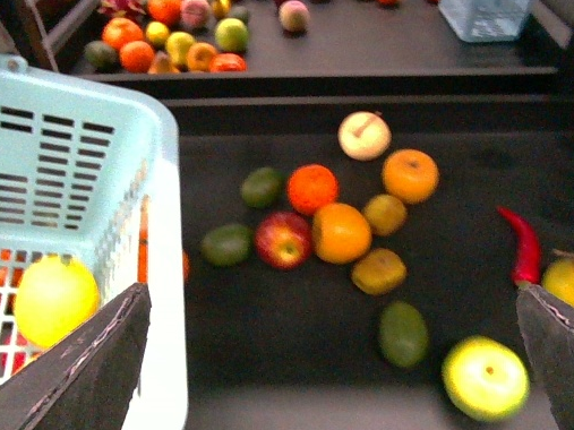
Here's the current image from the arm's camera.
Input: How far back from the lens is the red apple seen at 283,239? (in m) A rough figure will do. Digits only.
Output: 0.65
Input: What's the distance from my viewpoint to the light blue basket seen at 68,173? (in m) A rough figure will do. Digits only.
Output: 0.41
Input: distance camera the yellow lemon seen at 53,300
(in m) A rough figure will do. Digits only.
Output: 0.38
